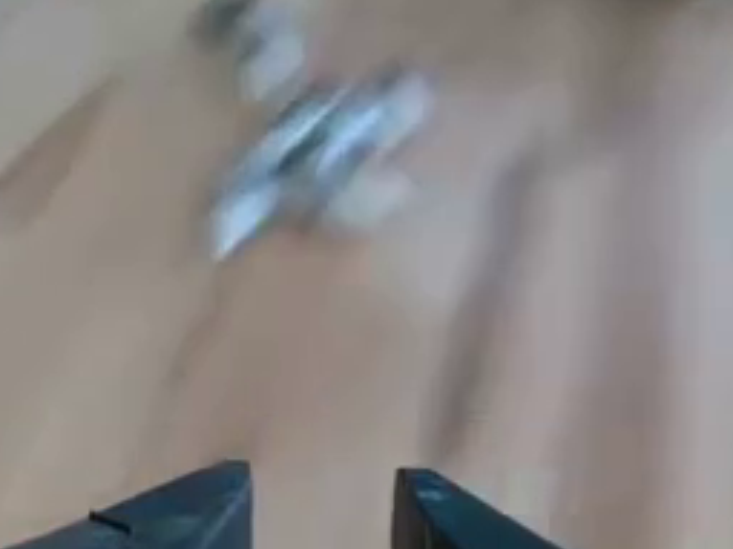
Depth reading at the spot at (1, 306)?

approx. 13.8 inches

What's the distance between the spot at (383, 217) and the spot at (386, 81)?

approx. 3.4 inches

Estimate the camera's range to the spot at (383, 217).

approx. 16.2 inches

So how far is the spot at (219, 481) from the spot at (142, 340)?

approx. 10.2 inches

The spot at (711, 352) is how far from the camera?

approx. 15.1 inches

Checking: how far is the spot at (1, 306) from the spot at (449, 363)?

approx. 6.9 inches

